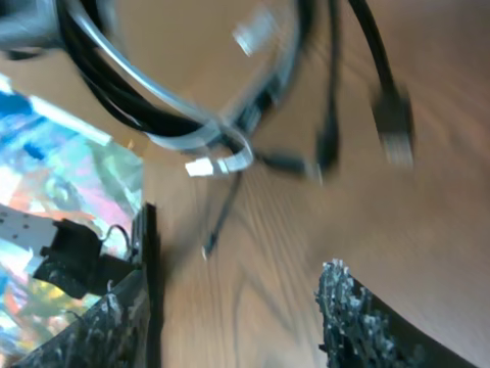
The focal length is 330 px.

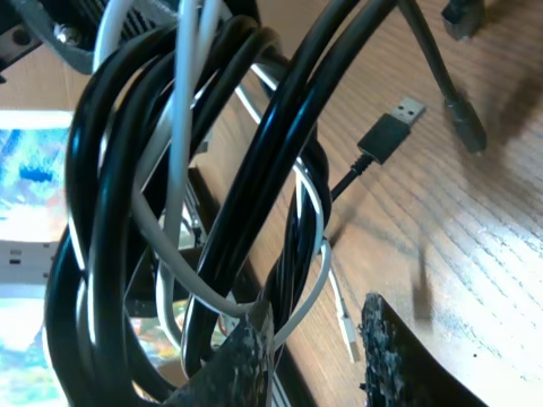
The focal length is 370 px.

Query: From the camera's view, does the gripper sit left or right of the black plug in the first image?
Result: left
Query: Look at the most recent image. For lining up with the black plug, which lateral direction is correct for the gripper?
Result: right
